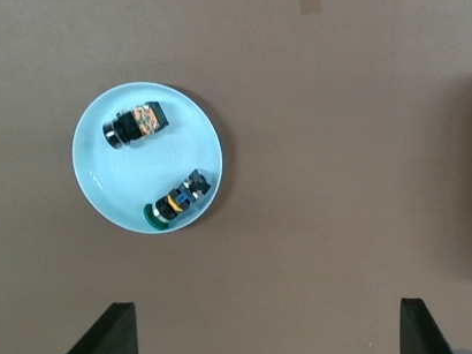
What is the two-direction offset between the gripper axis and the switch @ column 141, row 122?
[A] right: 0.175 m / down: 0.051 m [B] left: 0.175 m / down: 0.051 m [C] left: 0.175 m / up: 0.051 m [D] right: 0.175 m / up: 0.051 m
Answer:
C
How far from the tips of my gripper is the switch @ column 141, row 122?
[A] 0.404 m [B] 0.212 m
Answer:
A
